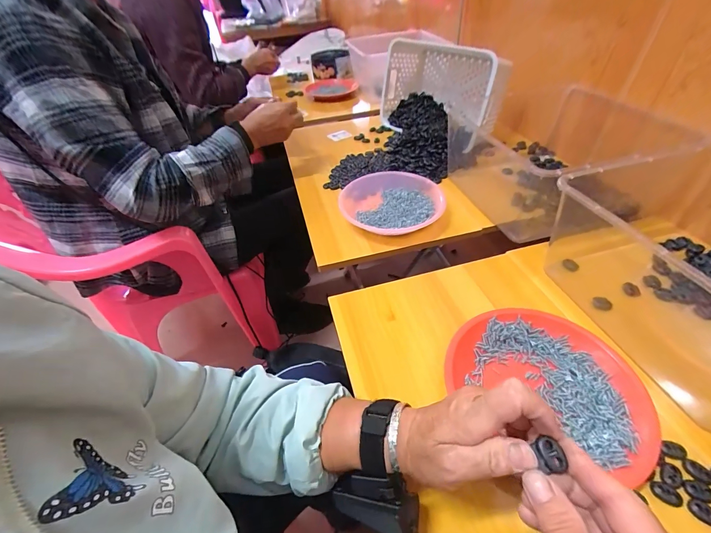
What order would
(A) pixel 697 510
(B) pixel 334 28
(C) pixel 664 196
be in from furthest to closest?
(B) pixel 334 28
(C) pixel 664 196
(A) pixel 697 510

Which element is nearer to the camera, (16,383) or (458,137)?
(16,383)

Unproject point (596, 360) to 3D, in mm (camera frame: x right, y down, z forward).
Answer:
(272, 106, 361)

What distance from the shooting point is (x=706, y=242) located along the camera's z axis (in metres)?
0.504

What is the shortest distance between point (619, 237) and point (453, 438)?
49.4 cm

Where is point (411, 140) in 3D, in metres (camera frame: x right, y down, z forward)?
(0.138, -0.311, 0.786)

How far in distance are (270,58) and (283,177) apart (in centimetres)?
45.8

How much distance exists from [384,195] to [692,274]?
1.515 ft

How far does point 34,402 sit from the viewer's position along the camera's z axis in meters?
0.163

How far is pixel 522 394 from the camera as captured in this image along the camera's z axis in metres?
0.210

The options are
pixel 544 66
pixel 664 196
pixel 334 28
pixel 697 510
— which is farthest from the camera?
pixel 334 28

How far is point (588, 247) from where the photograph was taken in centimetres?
50.9

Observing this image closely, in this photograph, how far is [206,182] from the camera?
22.06 inches

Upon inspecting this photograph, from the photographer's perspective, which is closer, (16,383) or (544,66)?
(16,383)

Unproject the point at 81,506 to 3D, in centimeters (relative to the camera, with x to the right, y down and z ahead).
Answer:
(-14.2, 12.4, 16.5)

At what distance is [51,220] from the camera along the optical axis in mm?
567

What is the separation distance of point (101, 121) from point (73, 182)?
0.505 ft

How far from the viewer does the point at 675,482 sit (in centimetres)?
28.7

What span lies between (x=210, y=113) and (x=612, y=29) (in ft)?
2.693

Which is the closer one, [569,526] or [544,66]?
[569,526]

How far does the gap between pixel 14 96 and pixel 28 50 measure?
0.065 meters

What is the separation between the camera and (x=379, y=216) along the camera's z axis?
1.945ft

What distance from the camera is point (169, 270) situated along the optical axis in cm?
65.7
